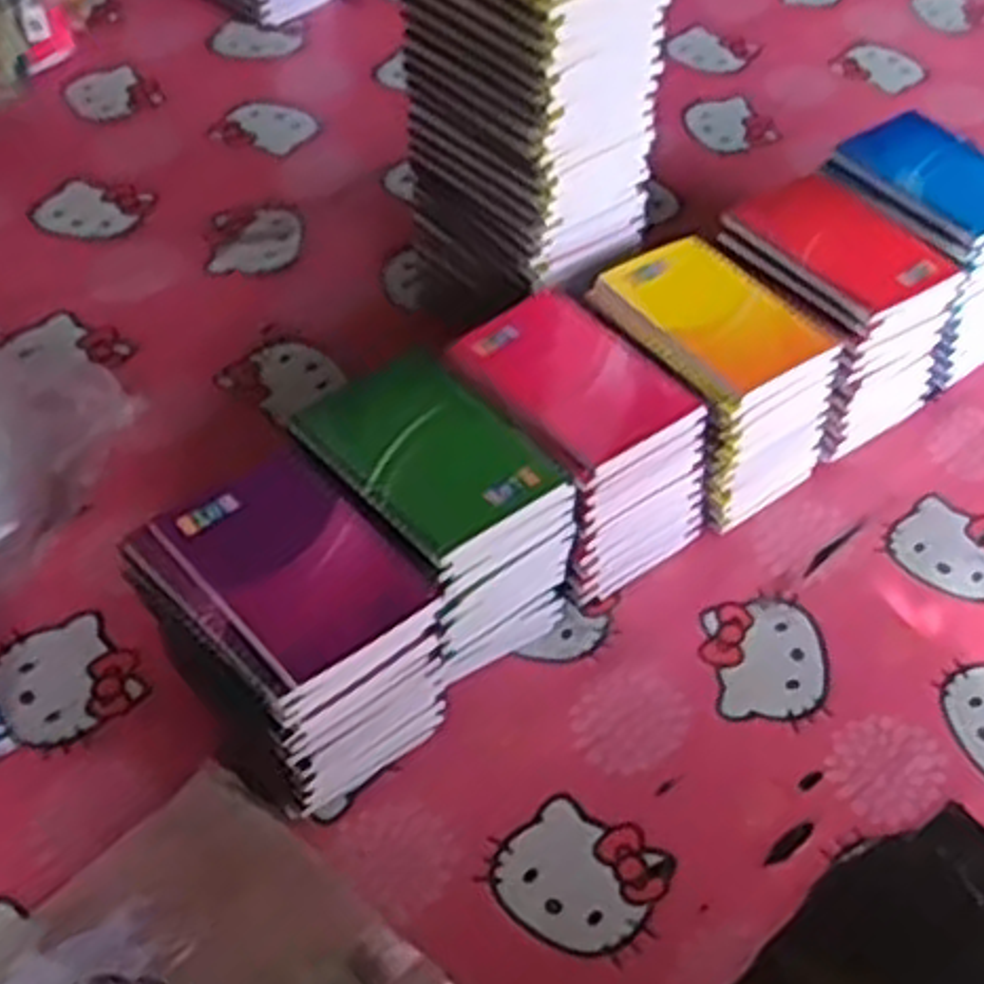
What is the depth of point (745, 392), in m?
0.748
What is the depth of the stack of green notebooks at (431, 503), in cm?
71.1
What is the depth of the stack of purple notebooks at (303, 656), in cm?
65.3
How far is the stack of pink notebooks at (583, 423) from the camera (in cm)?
75.9
